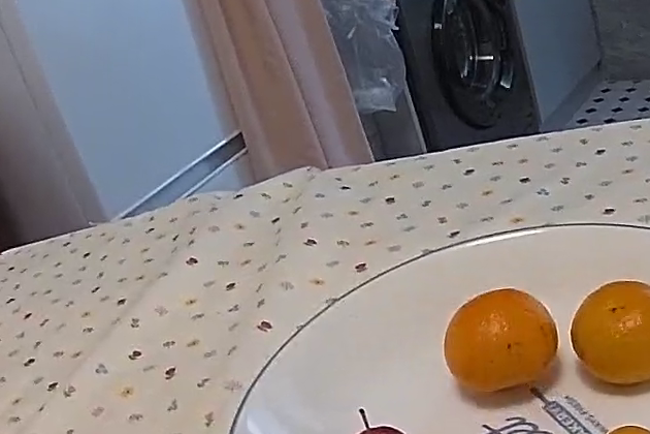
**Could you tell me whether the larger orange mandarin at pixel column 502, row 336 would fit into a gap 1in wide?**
no

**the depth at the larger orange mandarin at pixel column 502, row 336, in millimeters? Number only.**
271

